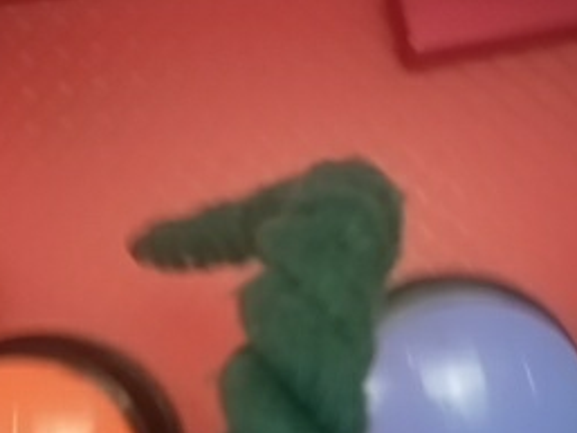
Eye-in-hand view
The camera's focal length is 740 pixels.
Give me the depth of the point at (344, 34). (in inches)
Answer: I'd estimate 9.5 inches.
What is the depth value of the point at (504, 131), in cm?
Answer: Approximately 23.9 centimeters.
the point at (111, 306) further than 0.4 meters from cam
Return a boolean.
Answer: False
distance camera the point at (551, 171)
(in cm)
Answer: It's roughly 23.7 centimeters from the lens.
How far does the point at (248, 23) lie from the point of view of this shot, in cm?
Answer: Roughly 24.3 centimeters.
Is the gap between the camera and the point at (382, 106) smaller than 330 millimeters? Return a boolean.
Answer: True
